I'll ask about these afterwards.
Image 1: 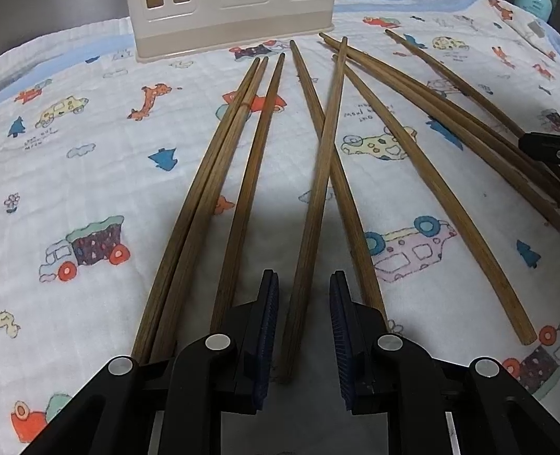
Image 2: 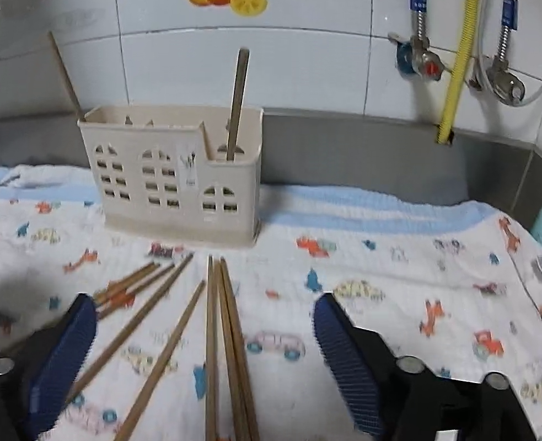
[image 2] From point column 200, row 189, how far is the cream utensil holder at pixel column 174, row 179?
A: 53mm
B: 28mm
B
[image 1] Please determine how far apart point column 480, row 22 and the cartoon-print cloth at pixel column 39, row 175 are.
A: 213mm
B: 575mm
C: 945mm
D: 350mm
B
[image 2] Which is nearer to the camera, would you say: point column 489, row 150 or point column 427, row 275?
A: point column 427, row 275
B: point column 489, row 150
A
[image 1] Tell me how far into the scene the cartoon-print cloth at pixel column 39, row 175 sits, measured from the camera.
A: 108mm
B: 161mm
B
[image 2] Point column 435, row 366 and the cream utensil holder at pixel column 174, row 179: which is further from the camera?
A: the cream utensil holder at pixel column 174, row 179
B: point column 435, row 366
A
